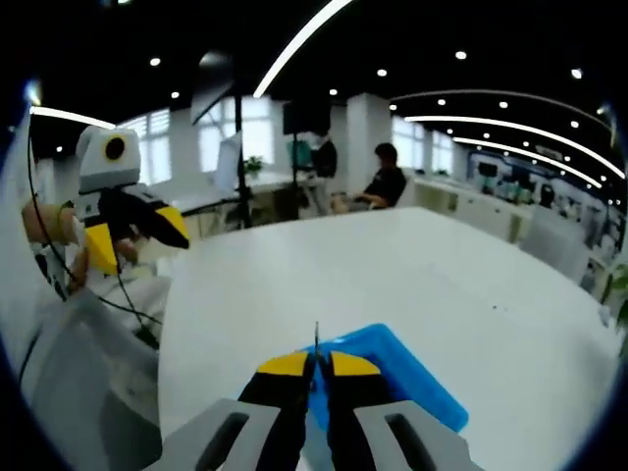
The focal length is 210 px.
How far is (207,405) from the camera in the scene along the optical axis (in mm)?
169

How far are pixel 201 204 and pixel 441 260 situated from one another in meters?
0.788

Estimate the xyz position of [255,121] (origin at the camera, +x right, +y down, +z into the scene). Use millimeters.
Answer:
(-1184, -2501, 3338)

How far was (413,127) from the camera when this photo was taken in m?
4.338

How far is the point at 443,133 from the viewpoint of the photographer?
4.641 metres

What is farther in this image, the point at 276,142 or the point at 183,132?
the point at 276,142

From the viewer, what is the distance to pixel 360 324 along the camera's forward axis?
31.2 centimetres

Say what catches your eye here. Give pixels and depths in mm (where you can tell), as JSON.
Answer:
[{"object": "container", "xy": [412, 377], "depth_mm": 181}, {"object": "tweezers", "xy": [316, 343]}]

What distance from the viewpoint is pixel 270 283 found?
41.8 centimetres

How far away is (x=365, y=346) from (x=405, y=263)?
31.1 cm

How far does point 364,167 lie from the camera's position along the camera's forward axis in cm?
349.6

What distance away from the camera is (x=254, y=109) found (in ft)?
10.598

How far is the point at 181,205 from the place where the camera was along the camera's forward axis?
26.06 inches

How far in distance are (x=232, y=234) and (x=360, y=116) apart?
361.4cm

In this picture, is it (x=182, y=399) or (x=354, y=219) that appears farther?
(x=354, y=219)

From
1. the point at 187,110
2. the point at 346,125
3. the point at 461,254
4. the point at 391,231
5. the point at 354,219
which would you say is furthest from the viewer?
the point at 346,125

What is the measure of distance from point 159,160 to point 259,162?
211.7cm

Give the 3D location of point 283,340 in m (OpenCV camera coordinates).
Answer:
(-0.049, 0.132, 0.281)
